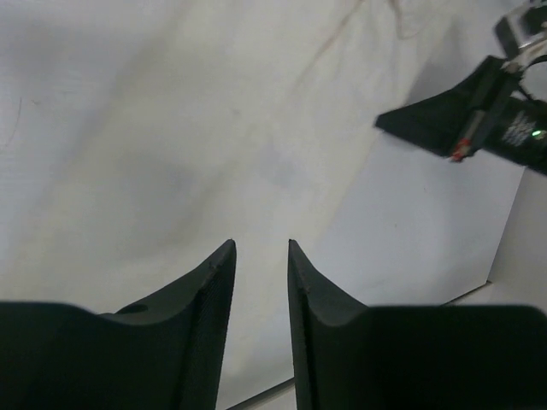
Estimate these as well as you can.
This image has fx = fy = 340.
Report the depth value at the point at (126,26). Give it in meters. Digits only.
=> 0.209
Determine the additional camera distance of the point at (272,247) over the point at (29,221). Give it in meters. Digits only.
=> 0.127
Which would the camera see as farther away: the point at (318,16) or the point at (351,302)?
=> point at (318,16)
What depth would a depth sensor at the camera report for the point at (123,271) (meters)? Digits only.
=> 0.256
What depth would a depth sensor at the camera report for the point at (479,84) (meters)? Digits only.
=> 0.325
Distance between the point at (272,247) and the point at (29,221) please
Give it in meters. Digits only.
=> 0.201
